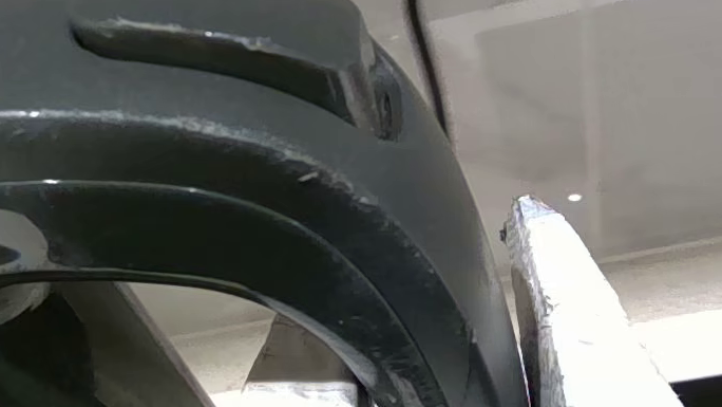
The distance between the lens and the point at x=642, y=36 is 32.5cm.
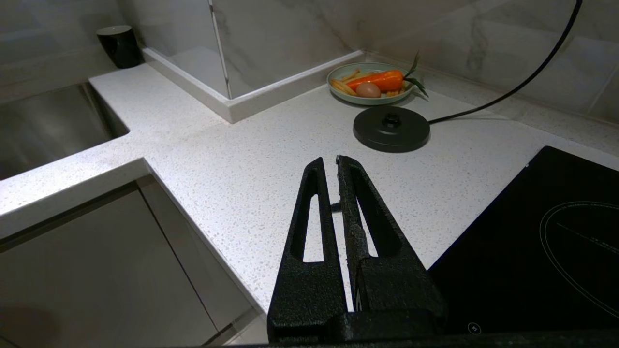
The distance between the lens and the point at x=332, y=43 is 71.0cm.
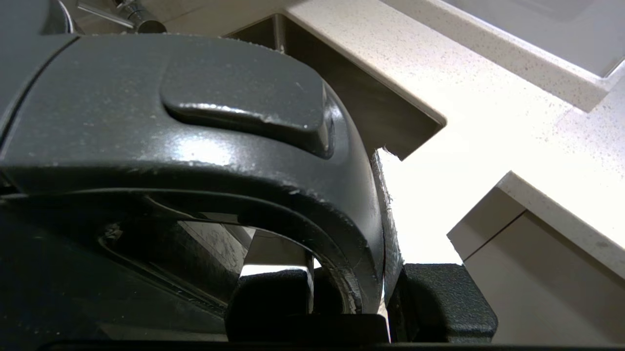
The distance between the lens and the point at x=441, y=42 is 52.2cm.
